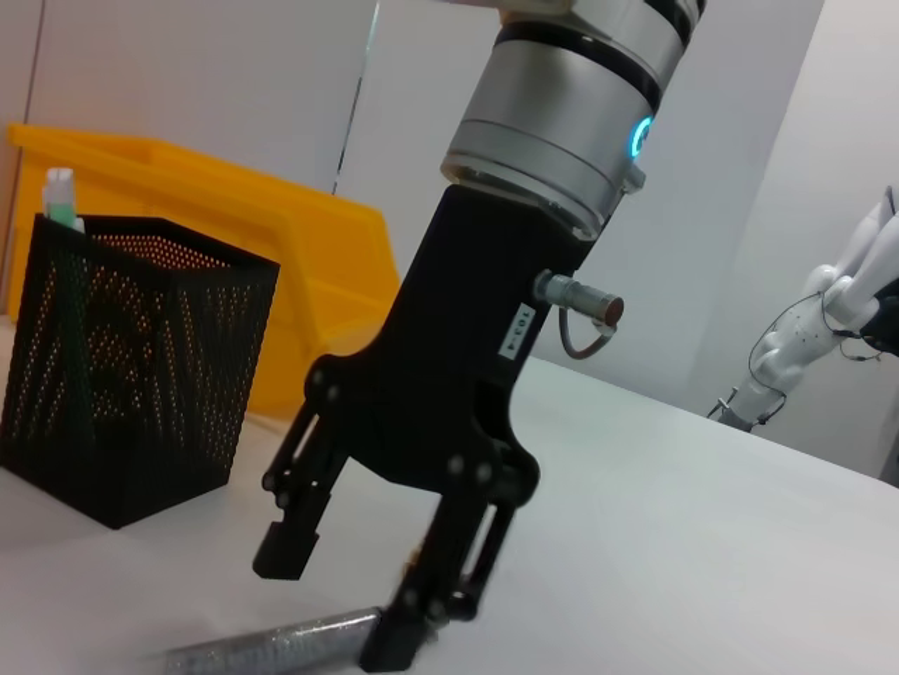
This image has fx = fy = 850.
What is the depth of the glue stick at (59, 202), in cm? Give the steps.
True size ~ 2.1 cm
Endpoints: (57, 168), (61, 222)
Apparent size = sqrt((61 - 57)**2 + (222 - 168)**2) = 54 px
Depth = focal length * true size / apparent size = 850 * 2.1 / 54 = 33.1 cm
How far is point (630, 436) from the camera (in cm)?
66.8
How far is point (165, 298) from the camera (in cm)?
32.2
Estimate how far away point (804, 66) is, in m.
2.334
